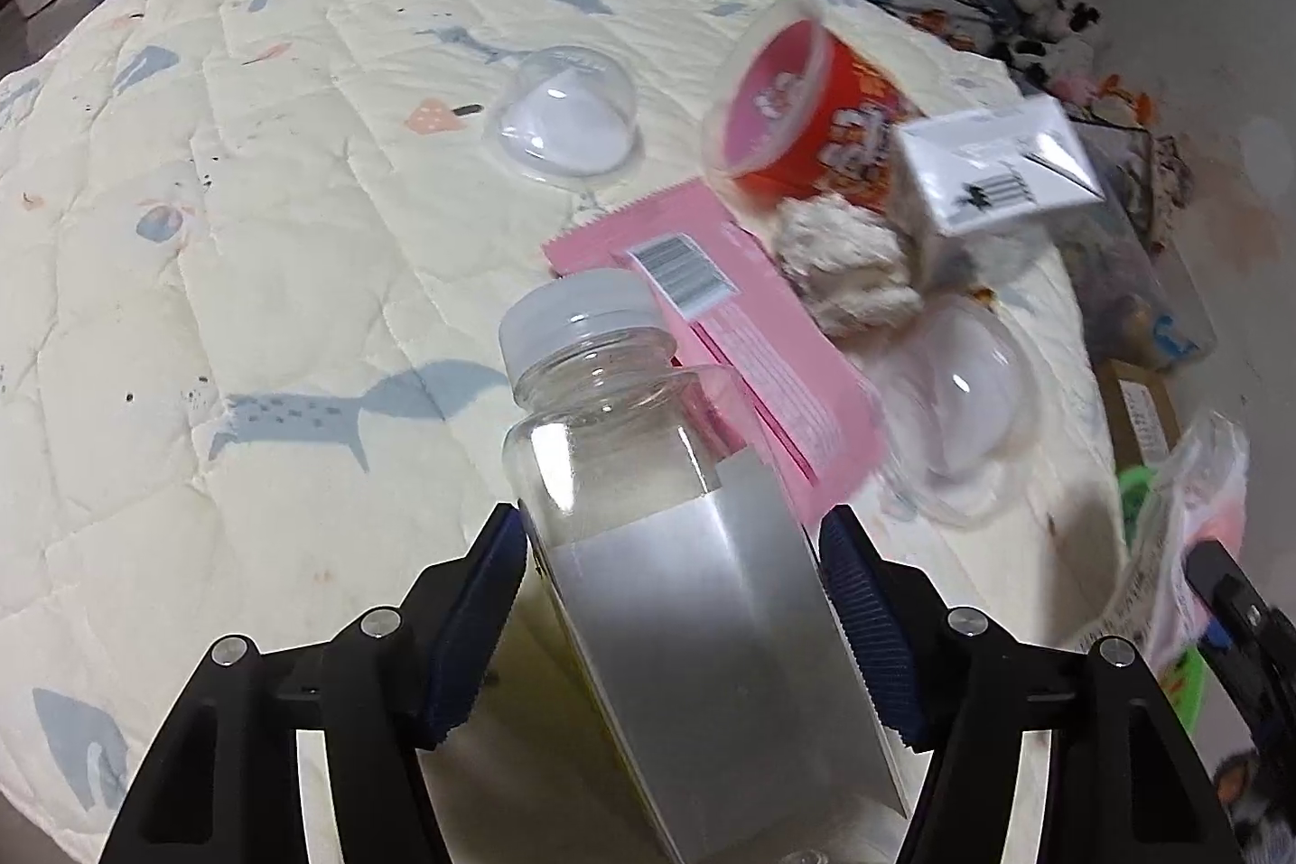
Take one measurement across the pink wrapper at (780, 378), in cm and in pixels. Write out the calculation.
Actual size ≈ 12.7 cm
Edges: (611, 211), (874, 471)
Size in pixels = √((874 - 611)² + (471 - 211)²) = 370 px
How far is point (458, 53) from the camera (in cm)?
23.5
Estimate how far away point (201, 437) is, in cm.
12.5
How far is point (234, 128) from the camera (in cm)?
17.5
